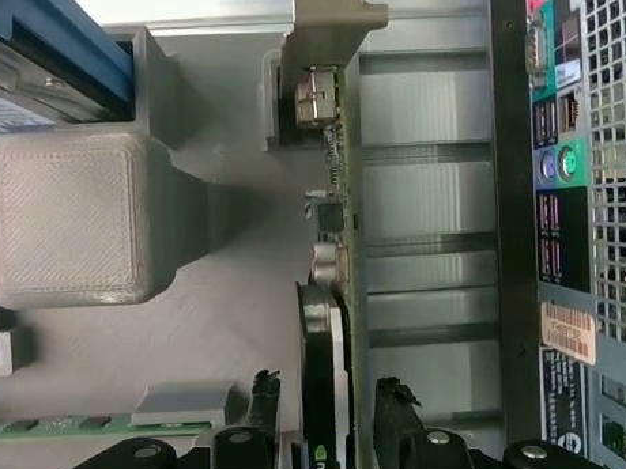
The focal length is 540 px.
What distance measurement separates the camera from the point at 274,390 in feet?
0.46

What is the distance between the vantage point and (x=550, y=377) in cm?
22.1

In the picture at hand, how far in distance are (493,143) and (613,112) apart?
0.06 meters

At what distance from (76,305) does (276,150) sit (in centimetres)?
14.7

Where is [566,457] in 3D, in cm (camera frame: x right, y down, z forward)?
(4.7, 4.2, 9.9)

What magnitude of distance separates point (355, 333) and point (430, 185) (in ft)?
0.33

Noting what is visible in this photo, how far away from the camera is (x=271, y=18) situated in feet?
0.75

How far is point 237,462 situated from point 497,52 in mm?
187

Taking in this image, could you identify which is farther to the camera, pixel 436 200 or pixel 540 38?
pixel 436 200

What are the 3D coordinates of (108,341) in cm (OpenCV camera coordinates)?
(-8.6, 4.5, 22.4)

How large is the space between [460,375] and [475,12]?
6.24 inches

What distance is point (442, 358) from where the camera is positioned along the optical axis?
0.776ft

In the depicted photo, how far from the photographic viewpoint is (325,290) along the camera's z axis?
0.518ft

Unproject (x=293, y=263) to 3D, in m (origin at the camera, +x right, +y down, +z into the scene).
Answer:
(-0.008, 0.012, 0.227)

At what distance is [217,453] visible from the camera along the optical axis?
0.10m

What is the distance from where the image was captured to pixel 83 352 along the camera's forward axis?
0.734 ft

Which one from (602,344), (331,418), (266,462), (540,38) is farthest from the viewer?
(540,38)

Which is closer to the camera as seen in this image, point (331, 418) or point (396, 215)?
point (331, 418)

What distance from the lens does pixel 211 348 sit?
0.23 m

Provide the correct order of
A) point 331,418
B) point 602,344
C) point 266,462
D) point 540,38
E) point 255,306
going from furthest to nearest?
point 255,306
point 540,38
point 602,344
point 331,418
point 266,462

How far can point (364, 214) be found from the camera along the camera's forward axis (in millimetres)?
234

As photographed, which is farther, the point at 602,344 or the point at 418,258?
the point at 418,258

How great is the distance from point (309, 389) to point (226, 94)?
13.0 cm
